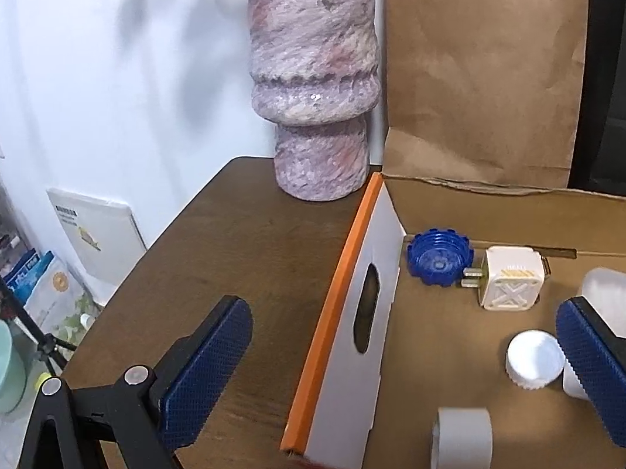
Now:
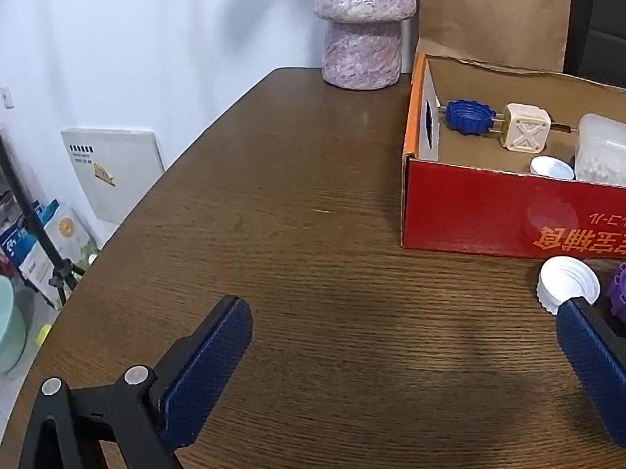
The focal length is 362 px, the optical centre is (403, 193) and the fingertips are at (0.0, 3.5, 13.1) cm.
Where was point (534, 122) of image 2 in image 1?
[522, 280]
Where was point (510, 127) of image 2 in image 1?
[488, 286]
